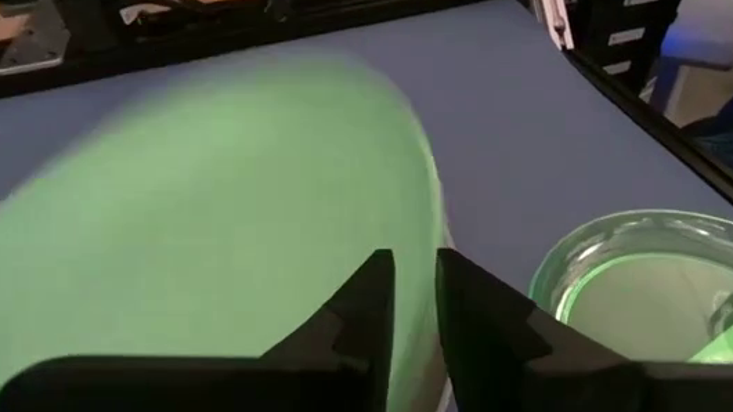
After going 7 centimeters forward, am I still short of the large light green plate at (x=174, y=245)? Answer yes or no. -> yes
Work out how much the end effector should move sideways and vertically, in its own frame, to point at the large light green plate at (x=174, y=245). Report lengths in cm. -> left 10.8 and down 4.8
